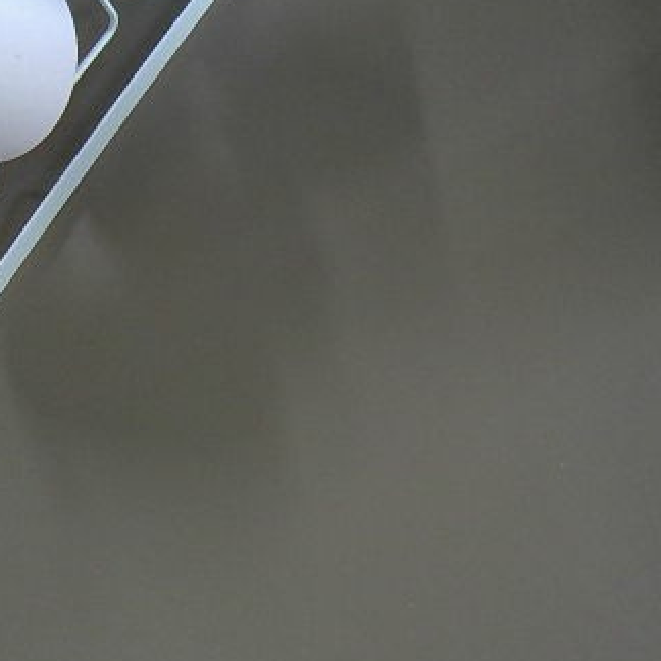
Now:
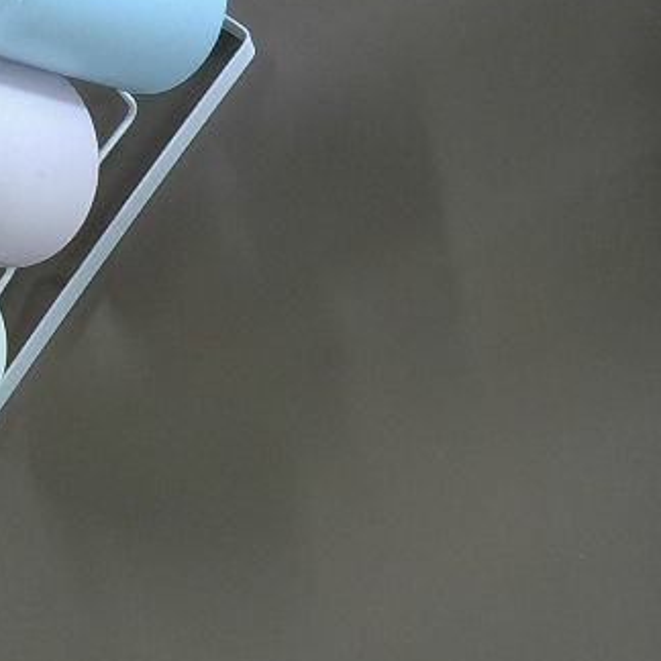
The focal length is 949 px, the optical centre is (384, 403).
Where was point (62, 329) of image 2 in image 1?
[42, 242]
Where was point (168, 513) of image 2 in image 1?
[148, 424]
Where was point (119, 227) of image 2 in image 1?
[99, 140]
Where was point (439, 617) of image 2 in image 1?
[419, 526]
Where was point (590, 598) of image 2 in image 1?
[570, 507]
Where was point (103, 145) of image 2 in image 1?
[84, 55]
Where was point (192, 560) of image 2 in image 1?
[173, 470]
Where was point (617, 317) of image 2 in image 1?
[597, 229]
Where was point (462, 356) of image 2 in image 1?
[442, 268]
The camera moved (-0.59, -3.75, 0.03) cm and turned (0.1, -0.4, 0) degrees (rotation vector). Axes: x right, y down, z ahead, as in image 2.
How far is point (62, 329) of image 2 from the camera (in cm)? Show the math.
Match in image 1: (42, 242)
Lens distortion: small
Without the rotation = (42, 242) rotated by (-0.1, 0.4, 0) degrees = (50, 244)
Disparity in y = 244 - 329 = -85 px
Pixels from centre = 244 - 403 = -159 px
Depth = (focal length * move down - pixels from centre * move ahead) / disparity = (949 * (-3.75) - (-159) * 0.03) / (-85) = (-3558.75 - (-4.77)) / (-85) = -3553.98 / (-85) = 41.8 cm
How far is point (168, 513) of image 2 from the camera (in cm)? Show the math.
Match in image 1: (148, 424)
Lens distortion: small
Without the rotation = (148, 424) rotated by (-0.1, 0.4, 0) degrees = (155, 426)
Disparity in y = 426 - 513 = -87 px
Pixels from centre = 426 - 403 = 23 px
Depth = (focal length * move down - pixels from centre * move ahead) / disparity = (949 * (-3.75) - 23 * 0.03) / (-87) = (-3558.75 - 0.69) / (-87) = -3559.44 / (-87) = 40.9 cm
